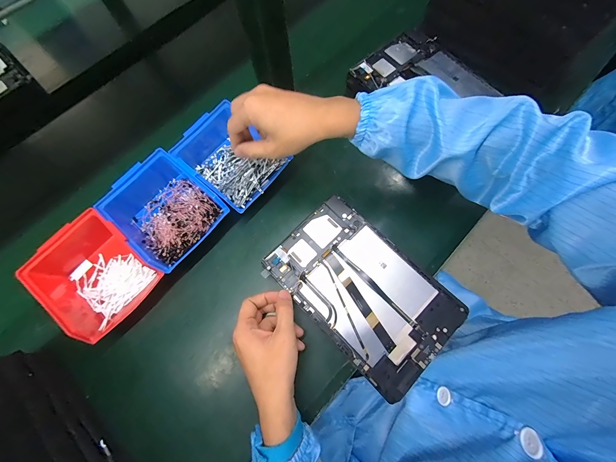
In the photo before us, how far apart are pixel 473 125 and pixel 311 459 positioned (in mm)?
393

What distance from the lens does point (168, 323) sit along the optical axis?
1.198 ft

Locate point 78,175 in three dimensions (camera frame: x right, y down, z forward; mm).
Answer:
(-810, -194, 912)

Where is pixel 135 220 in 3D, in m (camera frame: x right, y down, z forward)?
(-0.271, -0.017, 0.406)

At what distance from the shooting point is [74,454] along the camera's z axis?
28.0cm

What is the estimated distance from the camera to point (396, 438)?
352mm

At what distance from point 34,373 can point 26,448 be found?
0.294 feet

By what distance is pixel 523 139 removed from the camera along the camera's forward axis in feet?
0.850

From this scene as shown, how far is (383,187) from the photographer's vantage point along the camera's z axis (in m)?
0.425

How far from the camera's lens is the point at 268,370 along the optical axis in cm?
28.0

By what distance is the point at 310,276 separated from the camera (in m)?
0.354

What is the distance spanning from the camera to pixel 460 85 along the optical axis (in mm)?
404

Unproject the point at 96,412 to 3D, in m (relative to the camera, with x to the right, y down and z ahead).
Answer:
(-0.271, 0.232, 0.331)

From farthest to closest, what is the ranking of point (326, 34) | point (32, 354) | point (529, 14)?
point (326, 34) → point (529, 14) → point (32, 354)

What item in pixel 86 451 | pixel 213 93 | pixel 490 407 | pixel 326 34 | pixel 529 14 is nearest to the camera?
pixel 490 407

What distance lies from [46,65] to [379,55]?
3.481ft

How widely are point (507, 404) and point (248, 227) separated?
1.199 ft

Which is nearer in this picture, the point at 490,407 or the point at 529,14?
the point at 490,407

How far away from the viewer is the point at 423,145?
0.947ft

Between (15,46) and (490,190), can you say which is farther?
(15,46)

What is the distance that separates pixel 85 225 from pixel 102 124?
2.615 ft

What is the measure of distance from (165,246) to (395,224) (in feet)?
1.118

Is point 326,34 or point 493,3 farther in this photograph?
point 326,34
